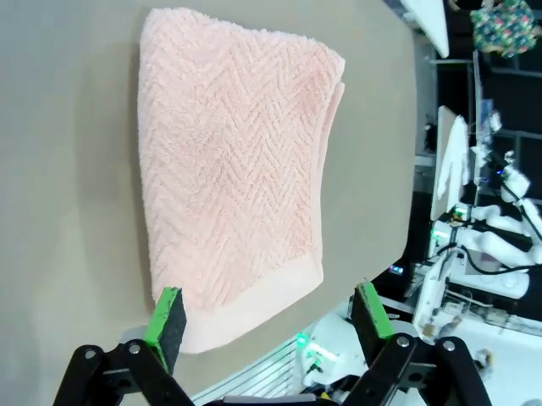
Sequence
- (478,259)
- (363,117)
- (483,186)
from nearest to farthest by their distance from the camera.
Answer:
(363,117)
(478,259)
(483,186)

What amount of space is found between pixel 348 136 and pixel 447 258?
185.5 centimetres

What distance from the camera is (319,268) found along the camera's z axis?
328mm

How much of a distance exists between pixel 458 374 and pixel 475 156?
12.781 feet

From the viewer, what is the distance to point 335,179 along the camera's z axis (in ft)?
1.47

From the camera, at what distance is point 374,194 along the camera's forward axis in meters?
0.56

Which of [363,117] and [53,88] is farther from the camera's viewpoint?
[363,117]

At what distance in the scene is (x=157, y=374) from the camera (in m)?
0.08

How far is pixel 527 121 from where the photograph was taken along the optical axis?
2.70m

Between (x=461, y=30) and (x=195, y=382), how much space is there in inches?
108.69

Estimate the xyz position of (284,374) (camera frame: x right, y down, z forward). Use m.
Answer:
(0.038, 0.419, 0.698)

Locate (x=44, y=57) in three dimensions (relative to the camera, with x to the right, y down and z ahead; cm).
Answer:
(-15.9, -10.7, 15.6)

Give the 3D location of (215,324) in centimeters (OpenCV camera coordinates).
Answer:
(-4.2, 9.0, 22.5)

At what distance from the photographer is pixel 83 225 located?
20.1cm

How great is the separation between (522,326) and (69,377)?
4853 mm

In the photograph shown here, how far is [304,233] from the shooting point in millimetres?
311

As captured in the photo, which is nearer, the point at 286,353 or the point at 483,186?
the point at 286,353

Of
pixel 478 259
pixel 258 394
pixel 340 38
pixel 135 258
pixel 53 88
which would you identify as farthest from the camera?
pixel 478 259

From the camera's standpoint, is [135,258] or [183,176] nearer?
[183,176]

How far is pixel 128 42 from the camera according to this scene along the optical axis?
0.20 m

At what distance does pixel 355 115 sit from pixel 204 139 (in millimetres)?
338

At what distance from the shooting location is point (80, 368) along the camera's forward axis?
8.2 cm

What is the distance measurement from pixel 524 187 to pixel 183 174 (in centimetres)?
180.7
